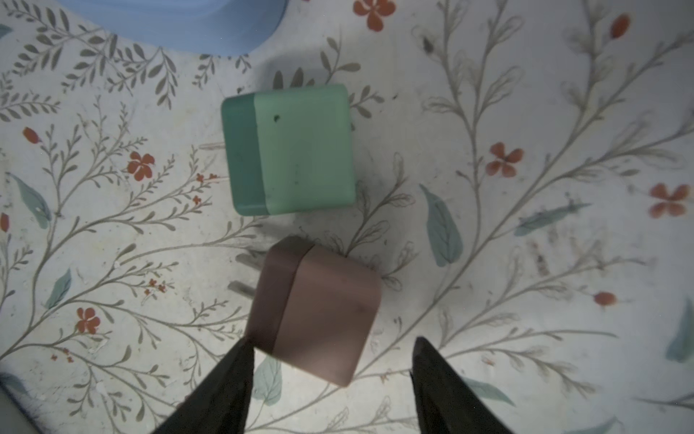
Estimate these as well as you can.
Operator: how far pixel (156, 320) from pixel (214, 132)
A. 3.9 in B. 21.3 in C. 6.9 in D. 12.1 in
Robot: A
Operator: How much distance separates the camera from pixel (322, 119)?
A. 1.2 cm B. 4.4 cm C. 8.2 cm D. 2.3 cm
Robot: C
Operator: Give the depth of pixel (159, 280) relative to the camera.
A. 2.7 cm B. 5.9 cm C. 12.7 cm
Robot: C
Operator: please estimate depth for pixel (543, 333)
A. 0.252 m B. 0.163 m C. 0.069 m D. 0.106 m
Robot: D
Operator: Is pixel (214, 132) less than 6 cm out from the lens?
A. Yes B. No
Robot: B
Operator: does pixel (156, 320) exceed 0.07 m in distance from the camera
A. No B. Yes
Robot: B
